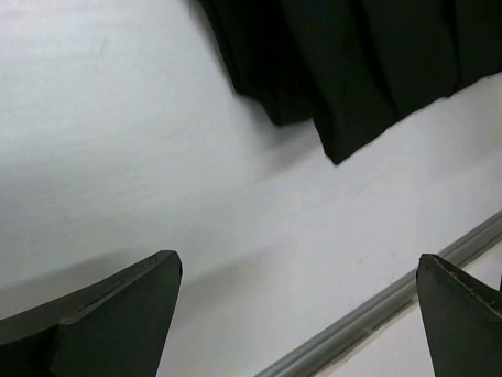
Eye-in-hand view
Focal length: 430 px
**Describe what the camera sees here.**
A piece of black, folded fabric lies on a plain pale surface near the top of the view. A grey strip that looks like a rail runs diagonally across the lower right. Two dark gripper fingers reach in from the bottom corners.

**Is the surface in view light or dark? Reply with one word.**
Light

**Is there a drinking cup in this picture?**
No, there isn't.

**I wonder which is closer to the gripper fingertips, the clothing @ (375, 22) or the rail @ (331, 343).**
The clothing.

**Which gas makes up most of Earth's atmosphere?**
Nitrogen

